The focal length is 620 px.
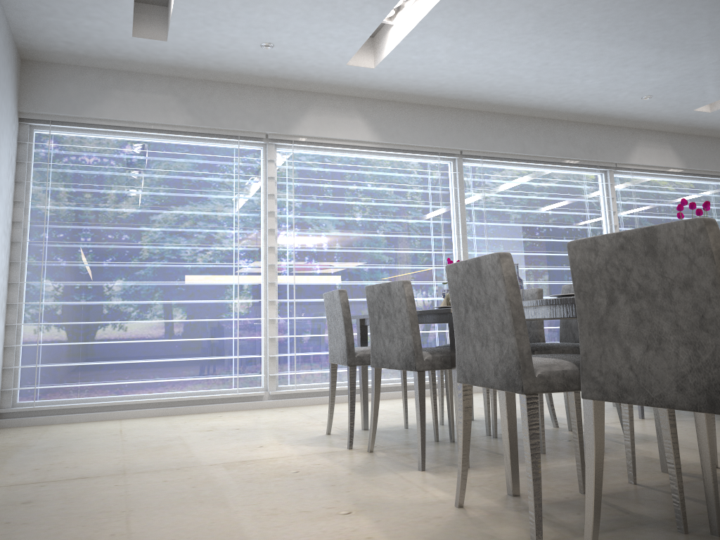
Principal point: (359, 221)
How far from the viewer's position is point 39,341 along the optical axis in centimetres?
427

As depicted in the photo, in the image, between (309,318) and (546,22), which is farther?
(309,318)

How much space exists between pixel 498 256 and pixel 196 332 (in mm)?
3444

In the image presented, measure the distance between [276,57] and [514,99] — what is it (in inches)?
86.3

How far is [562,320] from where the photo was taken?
3.28 m

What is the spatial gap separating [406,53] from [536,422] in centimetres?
335

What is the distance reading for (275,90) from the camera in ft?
16.5

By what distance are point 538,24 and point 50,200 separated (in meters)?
3.60

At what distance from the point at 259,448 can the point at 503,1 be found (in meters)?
2.90

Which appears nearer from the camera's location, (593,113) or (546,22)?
(546,22)

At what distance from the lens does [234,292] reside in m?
4.80

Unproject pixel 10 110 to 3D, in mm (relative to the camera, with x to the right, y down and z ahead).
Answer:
(-2268, -720, 4030)

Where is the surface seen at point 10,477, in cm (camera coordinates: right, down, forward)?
(-143, 105, 255)

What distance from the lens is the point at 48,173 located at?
4.47 metres

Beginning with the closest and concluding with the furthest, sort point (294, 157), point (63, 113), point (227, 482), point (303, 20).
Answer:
point (227, 482)
point (303, 20)
point (63, 113)
point (294, 157)

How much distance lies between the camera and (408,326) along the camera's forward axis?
260 cm

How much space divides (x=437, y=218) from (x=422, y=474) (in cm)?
335

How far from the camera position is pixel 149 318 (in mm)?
4553

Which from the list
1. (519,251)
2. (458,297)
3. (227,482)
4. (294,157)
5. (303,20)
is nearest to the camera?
(458,297)

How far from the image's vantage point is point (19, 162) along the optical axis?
4346 millimetres

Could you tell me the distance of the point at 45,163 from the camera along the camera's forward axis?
448cm

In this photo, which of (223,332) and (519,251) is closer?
(223,332)

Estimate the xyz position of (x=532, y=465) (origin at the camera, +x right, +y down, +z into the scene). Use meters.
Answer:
(0.44, 0.62, 1.58)
